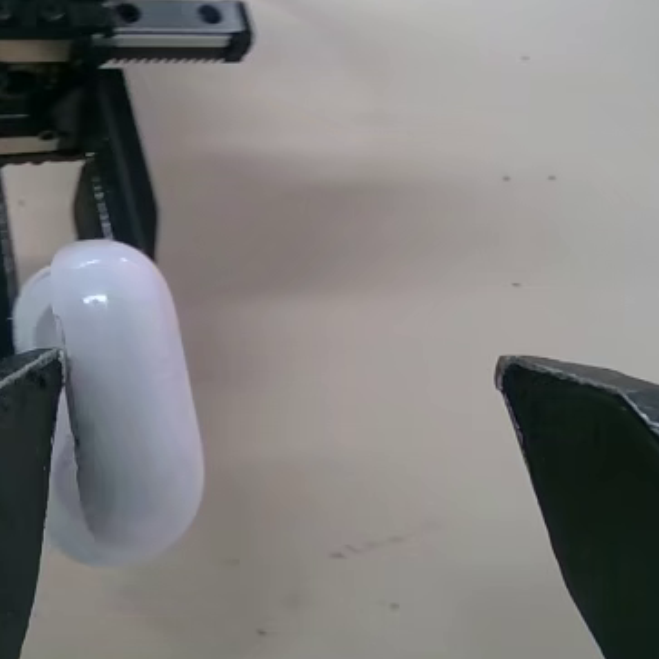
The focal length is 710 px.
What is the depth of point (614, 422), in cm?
7.7
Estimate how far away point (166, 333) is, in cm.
11.0
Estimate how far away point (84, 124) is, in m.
0.156
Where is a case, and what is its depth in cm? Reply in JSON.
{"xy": [127, 402], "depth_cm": 10.5}
